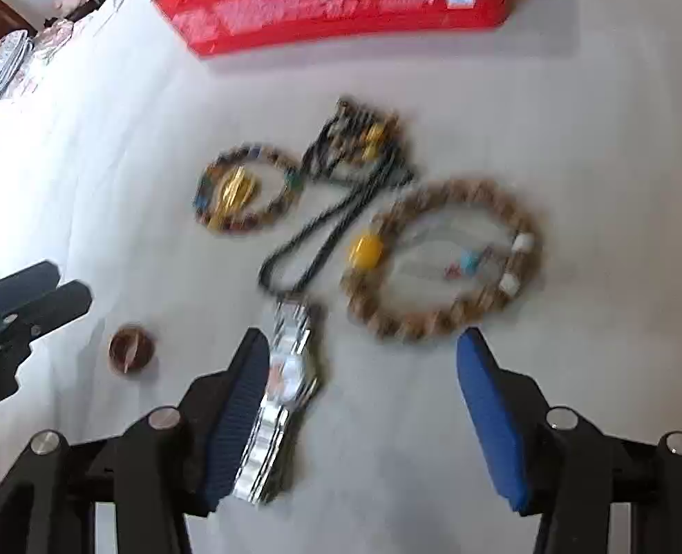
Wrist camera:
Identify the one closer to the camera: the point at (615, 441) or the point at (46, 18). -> point at (615, 441)
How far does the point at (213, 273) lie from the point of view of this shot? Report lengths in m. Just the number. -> 0.217
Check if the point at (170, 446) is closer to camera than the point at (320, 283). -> Yes.
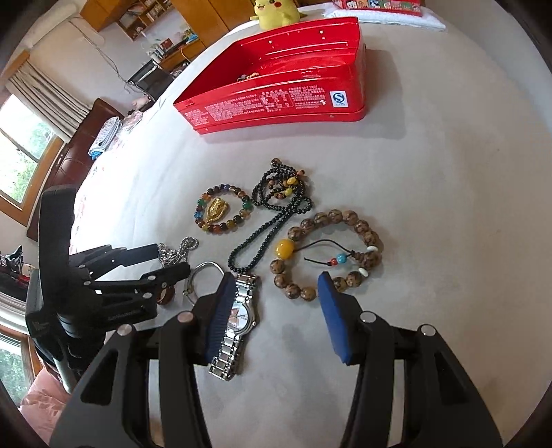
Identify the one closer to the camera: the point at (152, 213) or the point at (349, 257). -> point at (349, 257)
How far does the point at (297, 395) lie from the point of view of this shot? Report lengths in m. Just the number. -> 0.119
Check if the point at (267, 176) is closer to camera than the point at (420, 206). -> No.
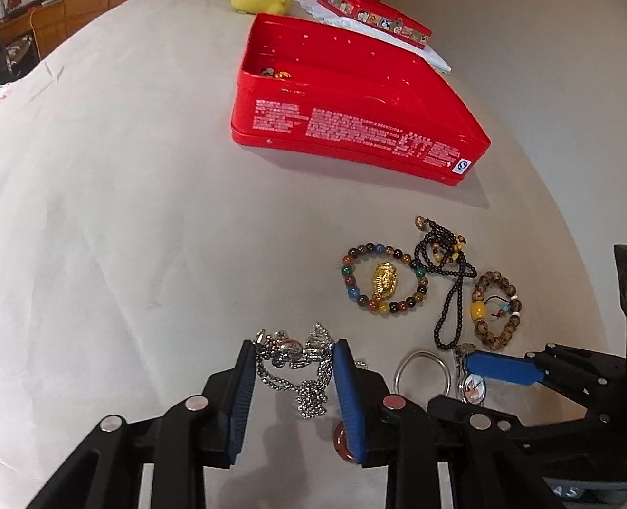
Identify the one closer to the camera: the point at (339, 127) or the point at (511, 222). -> point at (339, 127)
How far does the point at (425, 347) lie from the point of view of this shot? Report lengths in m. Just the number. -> 0.188
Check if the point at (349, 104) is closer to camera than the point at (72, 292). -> No.
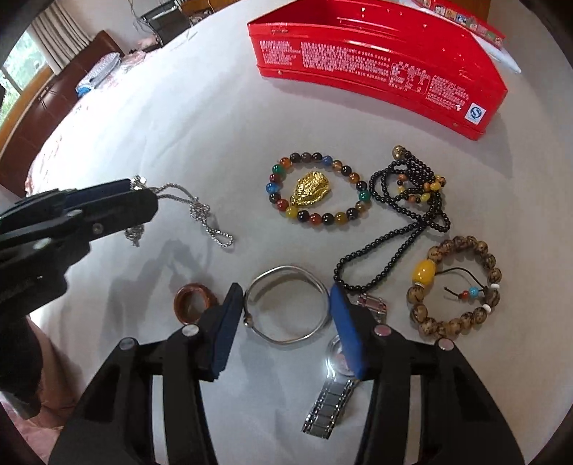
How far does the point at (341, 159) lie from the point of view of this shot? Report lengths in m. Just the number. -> 0.153
